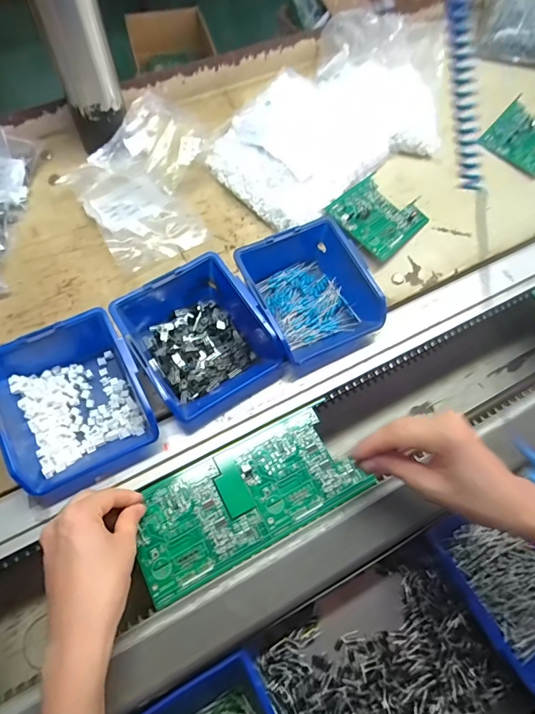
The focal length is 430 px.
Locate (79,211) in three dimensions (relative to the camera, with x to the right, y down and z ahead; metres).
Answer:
(-0.221, -0.172, 0.501)

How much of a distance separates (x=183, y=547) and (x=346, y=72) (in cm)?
64.6

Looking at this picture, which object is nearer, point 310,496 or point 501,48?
point 310,496

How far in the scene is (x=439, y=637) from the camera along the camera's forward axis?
37.8cm

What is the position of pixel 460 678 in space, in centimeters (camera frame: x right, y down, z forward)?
(16.4, 27.3, 36.1)

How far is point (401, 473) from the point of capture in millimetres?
318

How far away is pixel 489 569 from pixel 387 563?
3.58 inches

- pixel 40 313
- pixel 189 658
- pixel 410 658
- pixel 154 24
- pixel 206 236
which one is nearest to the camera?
pixel 189 658

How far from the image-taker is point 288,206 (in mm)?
503

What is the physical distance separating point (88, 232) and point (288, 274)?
0.24m

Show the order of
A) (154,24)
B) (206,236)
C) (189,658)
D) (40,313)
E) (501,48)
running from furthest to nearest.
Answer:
(154,24) → (501,48) → (206,236) → (40,313) → (189,658)

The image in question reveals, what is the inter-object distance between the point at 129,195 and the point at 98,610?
0.42 meters

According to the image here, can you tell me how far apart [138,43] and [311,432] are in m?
1.50

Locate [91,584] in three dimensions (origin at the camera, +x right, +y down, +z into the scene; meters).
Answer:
(-0.119, 0.154, 0.289)

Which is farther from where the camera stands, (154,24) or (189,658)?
(154,24)

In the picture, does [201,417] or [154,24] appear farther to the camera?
[154,24]

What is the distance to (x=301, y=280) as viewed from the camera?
1.579 feet

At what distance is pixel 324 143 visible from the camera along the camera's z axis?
53.6 centimetres

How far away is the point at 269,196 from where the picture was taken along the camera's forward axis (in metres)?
0.51

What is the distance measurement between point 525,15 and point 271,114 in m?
0.47

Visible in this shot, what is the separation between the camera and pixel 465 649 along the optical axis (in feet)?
1.21

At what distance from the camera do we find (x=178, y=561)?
0.37m

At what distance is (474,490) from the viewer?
290 millimetres
